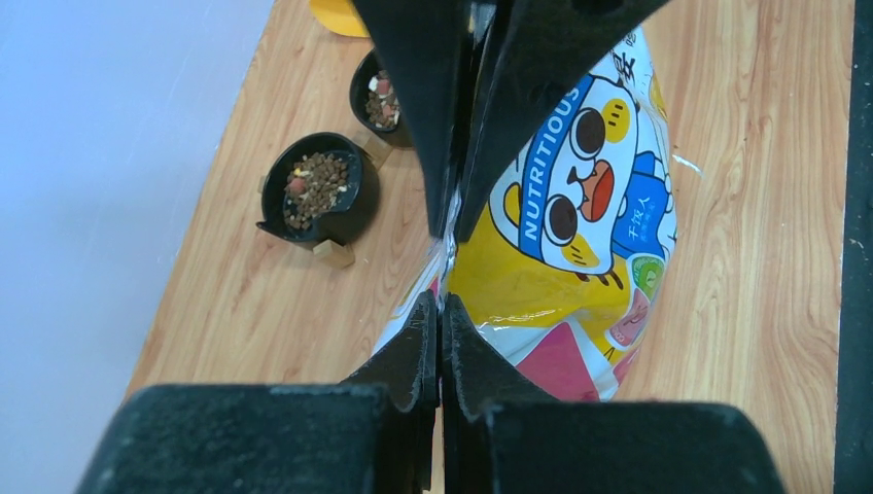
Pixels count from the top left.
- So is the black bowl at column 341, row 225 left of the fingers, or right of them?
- Left for the black bowl at column 341, row 225.
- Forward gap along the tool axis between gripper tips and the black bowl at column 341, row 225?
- It's 8.9 inches.
